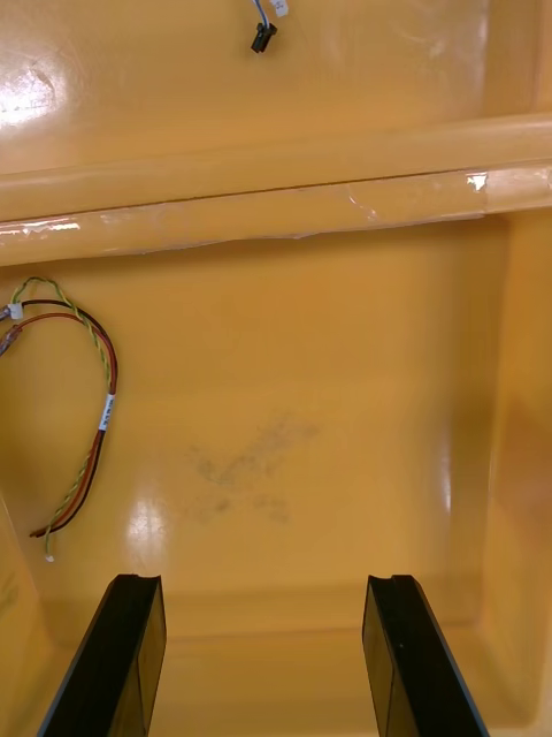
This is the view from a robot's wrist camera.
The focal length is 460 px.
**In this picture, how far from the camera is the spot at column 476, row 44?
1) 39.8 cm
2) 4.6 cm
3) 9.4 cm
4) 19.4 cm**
4

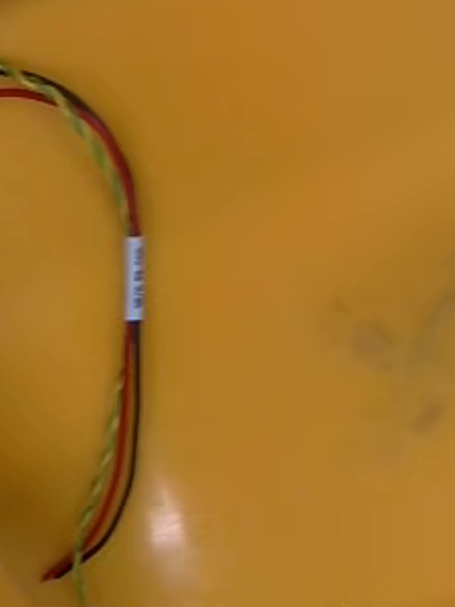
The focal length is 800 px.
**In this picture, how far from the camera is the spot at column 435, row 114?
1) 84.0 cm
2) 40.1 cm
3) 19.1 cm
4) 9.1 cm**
3

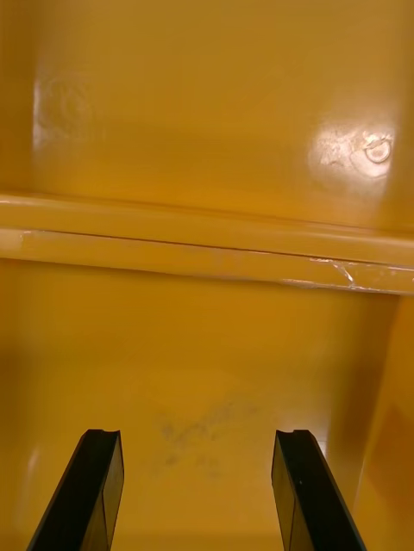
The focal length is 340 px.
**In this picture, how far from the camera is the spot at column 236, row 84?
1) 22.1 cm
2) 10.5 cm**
1

